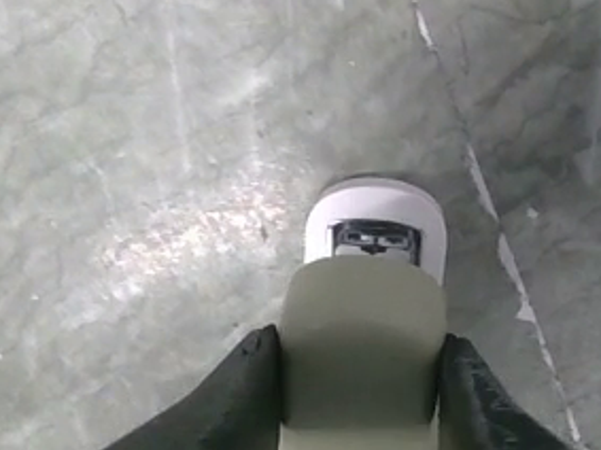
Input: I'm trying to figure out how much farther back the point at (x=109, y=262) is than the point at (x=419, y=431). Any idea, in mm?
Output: 55 millimetres.
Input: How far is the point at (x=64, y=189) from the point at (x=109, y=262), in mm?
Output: 19 millimetres.
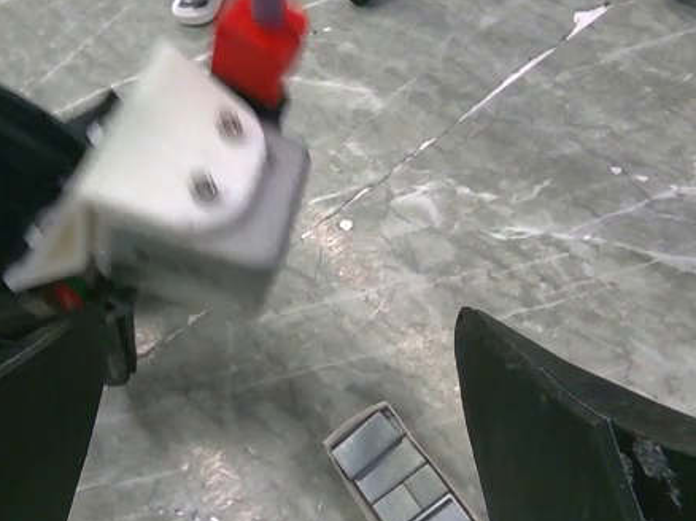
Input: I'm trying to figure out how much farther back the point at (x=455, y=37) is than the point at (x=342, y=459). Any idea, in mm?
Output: 92 millimetres.
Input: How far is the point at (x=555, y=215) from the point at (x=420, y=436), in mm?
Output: 112 millimetres.
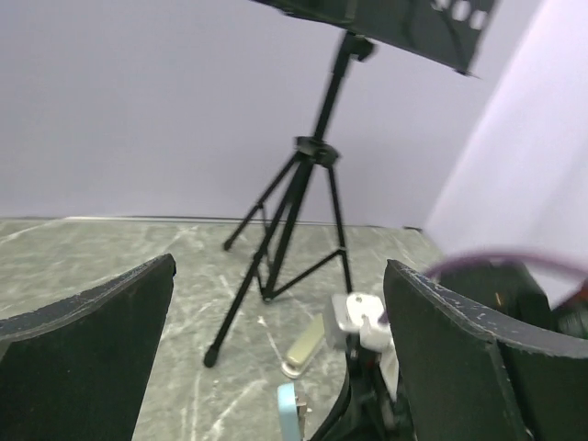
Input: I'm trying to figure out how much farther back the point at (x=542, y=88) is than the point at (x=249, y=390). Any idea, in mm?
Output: 340 millimetres.
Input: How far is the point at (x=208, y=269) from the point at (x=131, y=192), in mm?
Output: 228 millimetres.
